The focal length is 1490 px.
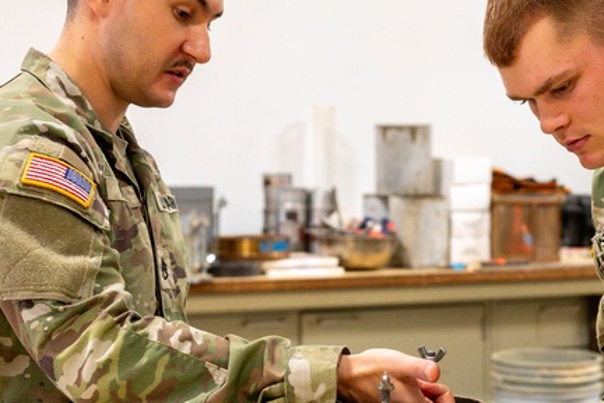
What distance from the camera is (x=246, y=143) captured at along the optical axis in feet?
17.2

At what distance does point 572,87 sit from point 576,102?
0.02m

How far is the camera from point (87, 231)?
200cm

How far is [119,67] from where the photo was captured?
2.30 m

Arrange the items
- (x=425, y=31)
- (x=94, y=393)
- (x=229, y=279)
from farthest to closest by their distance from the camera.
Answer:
(x=425, y=31)
(x=229, y=279)
(x=94, y=393)

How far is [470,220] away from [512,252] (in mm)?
206

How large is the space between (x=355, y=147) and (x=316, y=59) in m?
0.34

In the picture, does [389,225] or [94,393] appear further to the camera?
[389,225]

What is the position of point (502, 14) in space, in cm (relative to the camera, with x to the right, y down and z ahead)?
(29, -27, 218)

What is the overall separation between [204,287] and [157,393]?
249 cm

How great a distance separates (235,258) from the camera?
15.6 ft

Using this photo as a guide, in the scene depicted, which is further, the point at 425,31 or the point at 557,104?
the point at 425,31

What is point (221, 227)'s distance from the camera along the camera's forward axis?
17.1ft

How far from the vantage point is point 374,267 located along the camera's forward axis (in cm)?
479

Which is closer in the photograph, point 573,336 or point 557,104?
point 557,104

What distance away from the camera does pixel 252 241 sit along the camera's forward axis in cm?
475

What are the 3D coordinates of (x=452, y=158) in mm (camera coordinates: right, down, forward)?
(500, -143, 4965)

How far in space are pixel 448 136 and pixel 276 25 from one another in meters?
0.77

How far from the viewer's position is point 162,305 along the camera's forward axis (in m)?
2.25

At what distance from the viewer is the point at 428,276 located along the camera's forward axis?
15.3 ft

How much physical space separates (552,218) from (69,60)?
298 cm

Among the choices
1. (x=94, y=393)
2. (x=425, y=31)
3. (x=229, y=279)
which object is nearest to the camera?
(x=94, y=393)

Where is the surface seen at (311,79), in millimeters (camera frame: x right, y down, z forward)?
(34, -431, 5309)
